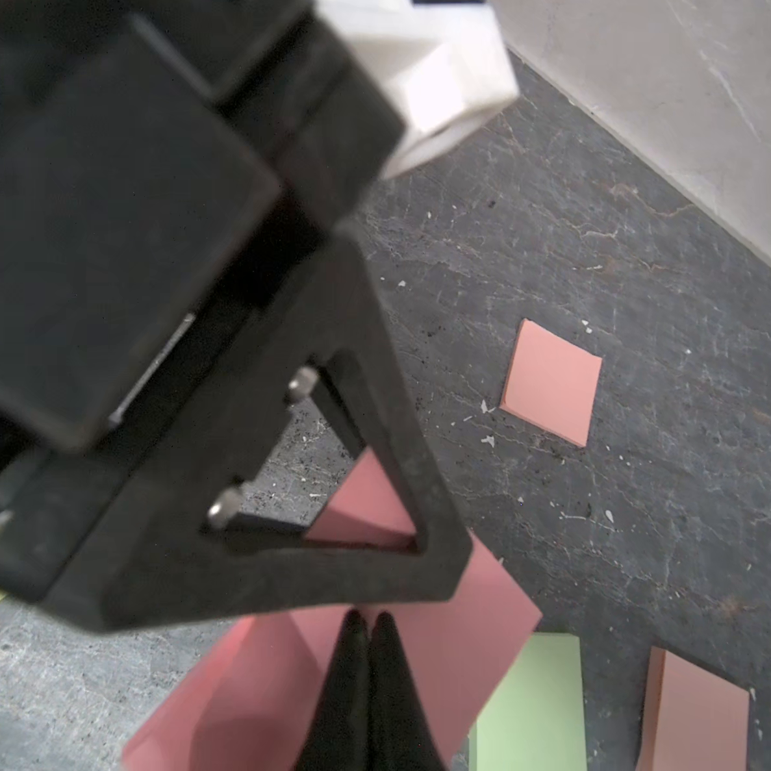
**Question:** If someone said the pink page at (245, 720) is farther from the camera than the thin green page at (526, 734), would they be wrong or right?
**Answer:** wrong

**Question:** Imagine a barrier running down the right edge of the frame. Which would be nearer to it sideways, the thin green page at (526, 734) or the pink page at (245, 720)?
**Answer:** the thin green page

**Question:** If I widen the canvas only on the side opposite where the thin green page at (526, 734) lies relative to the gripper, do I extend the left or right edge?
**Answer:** left

